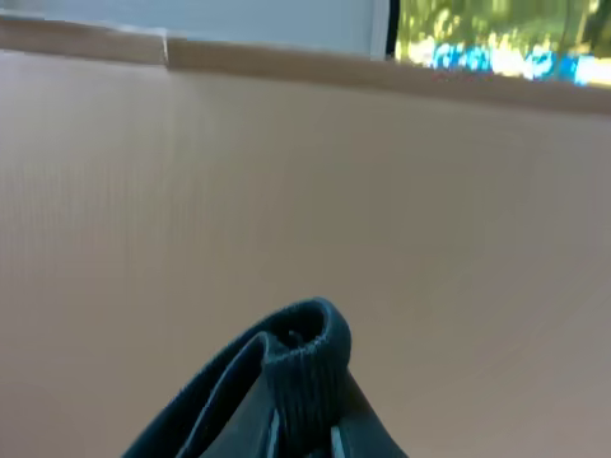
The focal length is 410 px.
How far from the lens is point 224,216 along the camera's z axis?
44.5cm

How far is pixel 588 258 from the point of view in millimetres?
441

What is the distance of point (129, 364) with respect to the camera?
1.632 ft

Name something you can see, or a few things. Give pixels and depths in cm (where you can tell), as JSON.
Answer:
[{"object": "darker brown strip", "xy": [283, 57], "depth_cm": 40.3}, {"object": "pale grey wall", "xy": [220, 15]}, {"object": "bright panel", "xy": [513, 37], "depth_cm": 211.7}]

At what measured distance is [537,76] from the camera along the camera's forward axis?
1.301 ft

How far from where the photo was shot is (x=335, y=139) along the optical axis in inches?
16.53

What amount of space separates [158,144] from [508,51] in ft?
7.414

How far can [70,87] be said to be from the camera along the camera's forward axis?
417 millimetres

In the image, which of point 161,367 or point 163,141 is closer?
point 163,141

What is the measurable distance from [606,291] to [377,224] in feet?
0.882

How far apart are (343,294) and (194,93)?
0.866 feet

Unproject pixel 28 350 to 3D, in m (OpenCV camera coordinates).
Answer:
(-0.335, 0.147, 0.498)

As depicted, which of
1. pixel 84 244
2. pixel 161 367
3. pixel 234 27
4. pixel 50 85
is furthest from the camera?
pixel 234 27

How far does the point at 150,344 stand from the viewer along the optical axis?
0.489 metres

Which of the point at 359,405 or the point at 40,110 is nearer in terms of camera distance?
the point at 359,405

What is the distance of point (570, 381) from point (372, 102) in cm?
40.1

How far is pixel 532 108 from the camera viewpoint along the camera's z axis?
405 millimetres

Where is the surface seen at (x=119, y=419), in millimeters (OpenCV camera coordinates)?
(-236, 241, 520)
